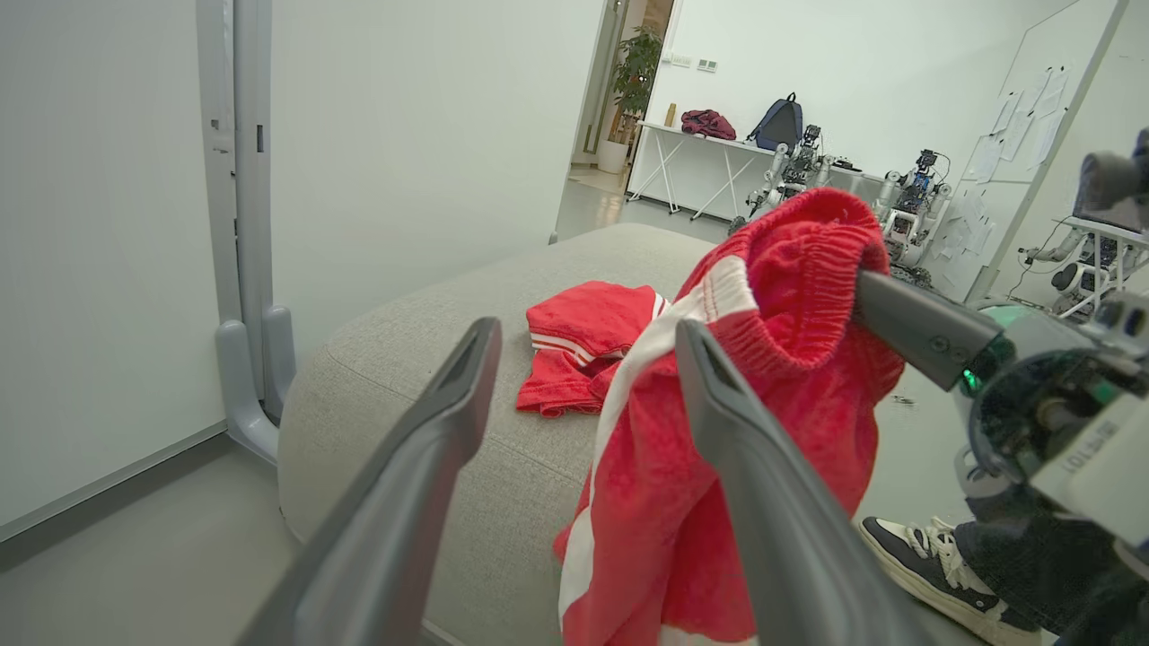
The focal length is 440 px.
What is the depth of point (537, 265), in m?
0.71
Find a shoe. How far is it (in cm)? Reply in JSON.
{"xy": [919, 557], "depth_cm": 70.1}
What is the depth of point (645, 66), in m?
4.36
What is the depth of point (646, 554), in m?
0.17
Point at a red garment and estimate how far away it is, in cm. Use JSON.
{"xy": [588, 321], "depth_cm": 41.0}
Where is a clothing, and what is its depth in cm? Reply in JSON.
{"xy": [704, 122], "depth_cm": 385.1}
